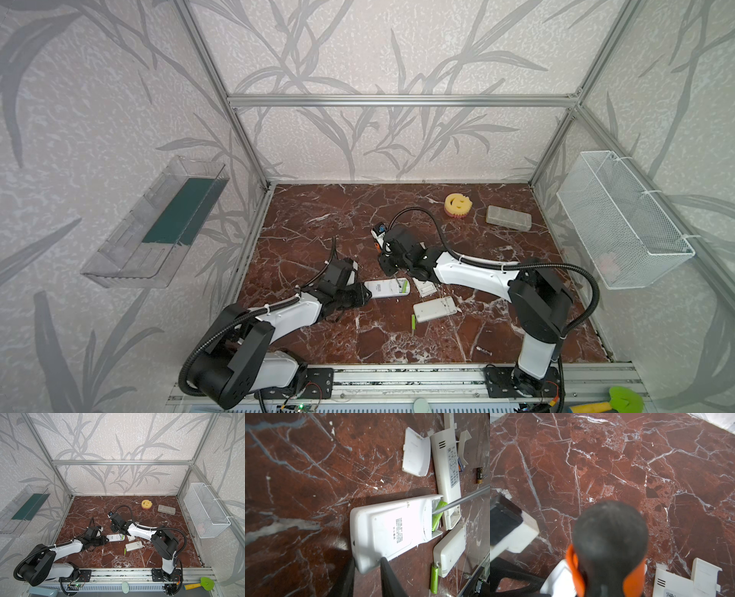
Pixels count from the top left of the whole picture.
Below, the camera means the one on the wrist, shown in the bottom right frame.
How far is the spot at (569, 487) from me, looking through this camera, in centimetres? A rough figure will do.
It's about 23 cm away.
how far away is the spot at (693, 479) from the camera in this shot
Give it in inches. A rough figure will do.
About 9 in.
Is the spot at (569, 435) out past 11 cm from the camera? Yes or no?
Yes
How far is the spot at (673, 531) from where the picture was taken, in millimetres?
That's 202 mm.
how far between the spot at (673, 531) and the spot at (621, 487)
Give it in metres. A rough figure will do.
roughly 0.13 m
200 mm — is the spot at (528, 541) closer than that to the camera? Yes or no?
Yes
